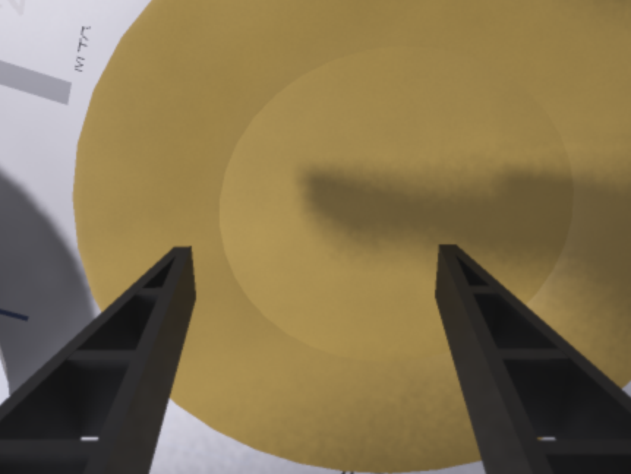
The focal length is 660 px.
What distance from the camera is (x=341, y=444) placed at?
24.5 cm

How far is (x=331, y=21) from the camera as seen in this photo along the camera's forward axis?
0.582 ft

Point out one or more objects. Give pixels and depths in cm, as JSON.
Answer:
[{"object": "plate", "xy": [398, 142], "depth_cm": 19.9}]

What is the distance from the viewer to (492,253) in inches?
8.61

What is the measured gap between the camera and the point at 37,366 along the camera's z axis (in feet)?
0.801

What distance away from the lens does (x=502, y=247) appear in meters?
0.218

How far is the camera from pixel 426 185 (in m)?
0.206

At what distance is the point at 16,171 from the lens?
0.207 meters

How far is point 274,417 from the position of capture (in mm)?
240
